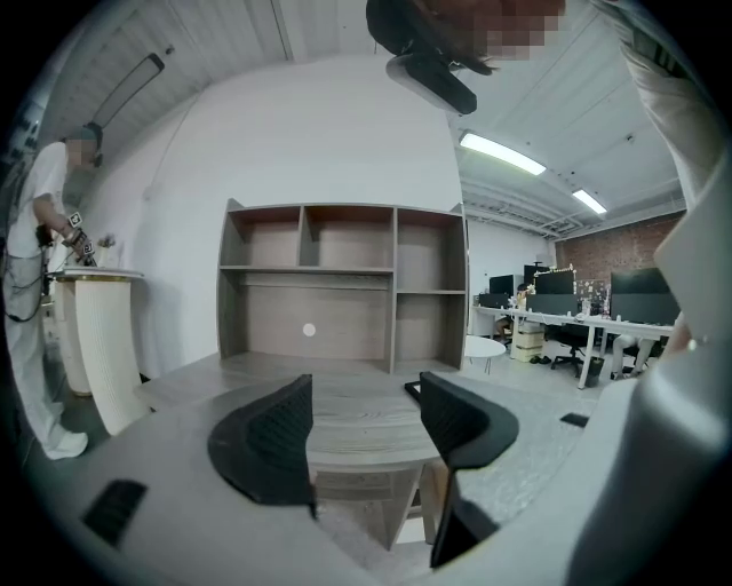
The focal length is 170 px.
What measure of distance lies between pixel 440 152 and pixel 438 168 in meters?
0.11

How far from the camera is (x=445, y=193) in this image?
68.1 centimetres

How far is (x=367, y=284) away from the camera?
64.9cm

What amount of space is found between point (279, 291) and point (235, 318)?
217 millimetres

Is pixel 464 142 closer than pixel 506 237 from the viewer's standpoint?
Yes

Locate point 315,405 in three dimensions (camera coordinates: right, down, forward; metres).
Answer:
(-0.121, 0.263, 0.345)

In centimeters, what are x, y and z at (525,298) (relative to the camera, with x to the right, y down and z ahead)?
(243.2, 10.6, 212.1)

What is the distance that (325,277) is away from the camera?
638 mm

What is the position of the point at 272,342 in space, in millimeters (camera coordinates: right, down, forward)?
(-384, 208, 632)

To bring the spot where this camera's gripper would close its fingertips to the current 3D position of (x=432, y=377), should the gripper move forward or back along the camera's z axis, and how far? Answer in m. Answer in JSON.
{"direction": "back", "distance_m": 0.028}

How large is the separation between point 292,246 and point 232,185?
1.569 ft

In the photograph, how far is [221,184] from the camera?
0.62 metres

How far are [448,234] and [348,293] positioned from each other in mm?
474

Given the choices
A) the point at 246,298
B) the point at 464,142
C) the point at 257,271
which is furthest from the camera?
the point at 464,142

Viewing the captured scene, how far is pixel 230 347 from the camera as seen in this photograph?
547mm

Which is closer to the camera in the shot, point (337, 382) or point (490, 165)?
point (337, 382)

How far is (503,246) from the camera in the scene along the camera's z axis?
3.55 m

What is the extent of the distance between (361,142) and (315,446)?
3.465 ft

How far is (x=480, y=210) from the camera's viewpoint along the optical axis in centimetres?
325.7

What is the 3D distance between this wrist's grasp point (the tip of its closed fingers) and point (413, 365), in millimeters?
553

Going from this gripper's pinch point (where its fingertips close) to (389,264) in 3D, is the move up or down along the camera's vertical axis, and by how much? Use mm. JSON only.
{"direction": "up", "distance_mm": 147}

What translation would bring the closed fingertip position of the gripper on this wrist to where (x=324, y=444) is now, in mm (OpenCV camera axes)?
(-82, 209, 123)

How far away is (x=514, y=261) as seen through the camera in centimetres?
354.3

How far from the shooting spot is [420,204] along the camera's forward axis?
2.209 ft

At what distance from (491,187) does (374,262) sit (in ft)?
10.07

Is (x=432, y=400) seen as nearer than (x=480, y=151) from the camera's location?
Yes

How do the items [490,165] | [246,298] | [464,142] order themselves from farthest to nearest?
1. [490,165]
2. [464,142]
3. [246,298]
